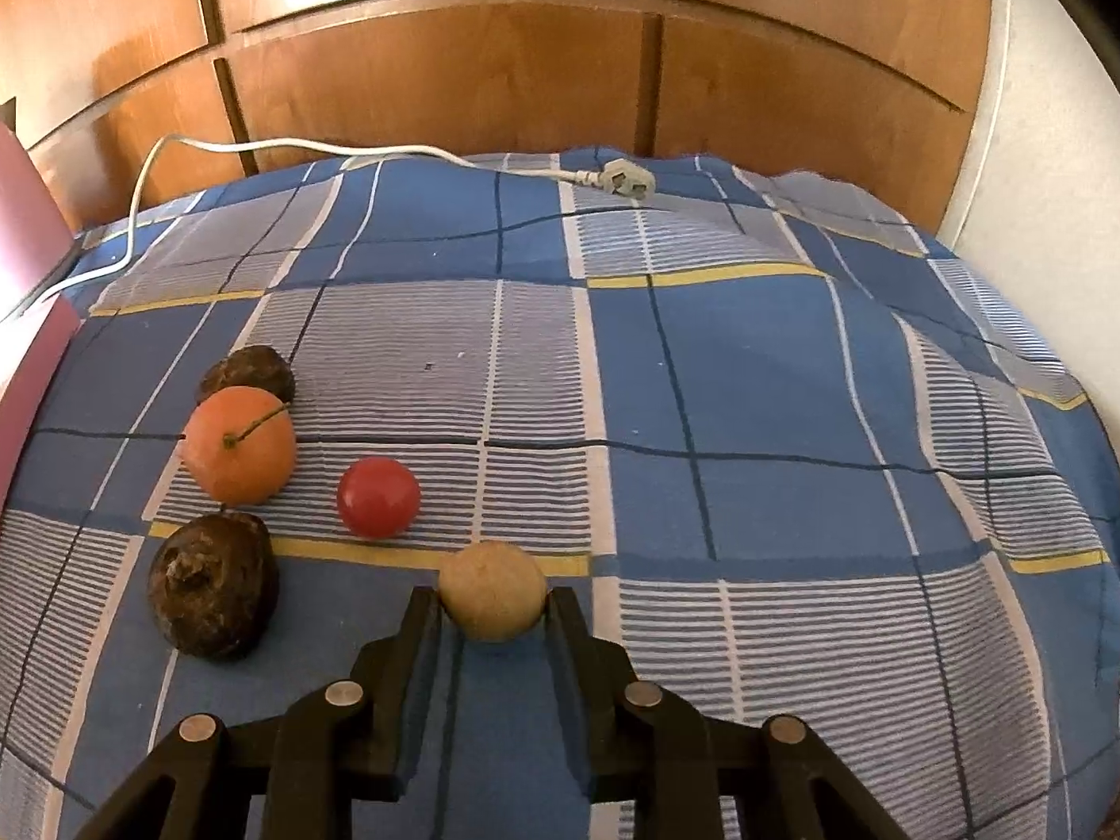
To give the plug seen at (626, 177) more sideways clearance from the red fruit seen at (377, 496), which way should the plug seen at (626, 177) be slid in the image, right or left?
right
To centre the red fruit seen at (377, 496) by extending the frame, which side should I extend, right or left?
left
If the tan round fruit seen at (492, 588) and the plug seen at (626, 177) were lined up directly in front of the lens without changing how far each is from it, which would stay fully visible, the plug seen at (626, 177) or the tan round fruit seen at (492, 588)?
the tan round fruit
